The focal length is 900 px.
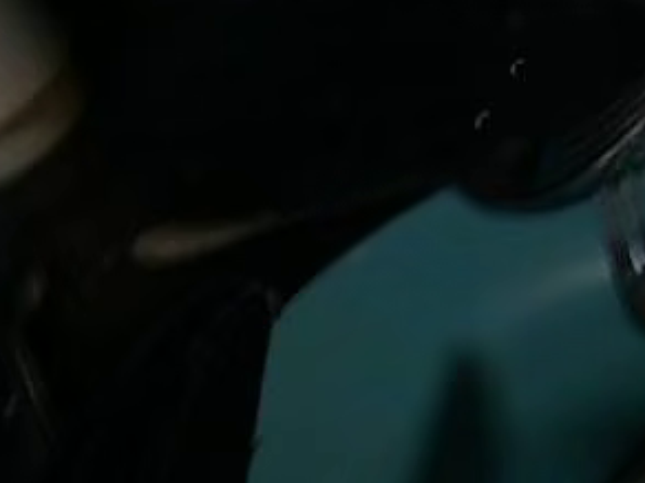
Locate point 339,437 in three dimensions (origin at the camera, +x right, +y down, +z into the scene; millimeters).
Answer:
(4, 42, 201)

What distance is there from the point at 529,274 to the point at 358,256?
41 mm

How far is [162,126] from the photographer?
344mm

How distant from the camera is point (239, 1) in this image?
392 mm

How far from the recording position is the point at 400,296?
0.211m

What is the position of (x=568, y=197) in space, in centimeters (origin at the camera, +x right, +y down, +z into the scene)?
(5.8, -1.0, 20.4)

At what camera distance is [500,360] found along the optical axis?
0.201 meters

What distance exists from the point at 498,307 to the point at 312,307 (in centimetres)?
4.3

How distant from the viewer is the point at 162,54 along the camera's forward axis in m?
0.382

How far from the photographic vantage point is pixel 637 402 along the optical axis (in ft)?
0.598

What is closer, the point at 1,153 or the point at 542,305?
the point at 542,305

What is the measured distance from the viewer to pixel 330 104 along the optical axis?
1.027 ft

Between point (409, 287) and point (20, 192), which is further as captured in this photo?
point (20, 192)

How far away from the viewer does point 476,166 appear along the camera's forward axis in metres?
0.216

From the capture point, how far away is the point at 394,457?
19.7 cm

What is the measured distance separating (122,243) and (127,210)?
0.017 m

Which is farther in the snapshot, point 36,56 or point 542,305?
point 36,56

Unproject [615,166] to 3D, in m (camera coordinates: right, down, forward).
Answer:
(0.068, -0.017, 0.199)

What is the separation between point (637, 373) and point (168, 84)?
0.773 ft

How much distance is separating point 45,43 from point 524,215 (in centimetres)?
21.3

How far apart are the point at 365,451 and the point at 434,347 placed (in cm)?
2.7
